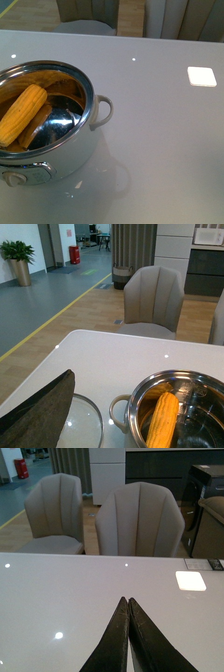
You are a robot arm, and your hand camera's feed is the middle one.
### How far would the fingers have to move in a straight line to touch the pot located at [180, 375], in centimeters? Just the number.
34.2

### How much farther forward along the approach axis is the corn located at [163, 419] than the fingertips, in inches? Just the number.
6.0

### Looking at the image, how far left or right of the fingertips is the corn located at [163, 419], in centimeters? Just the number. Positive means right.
4.9

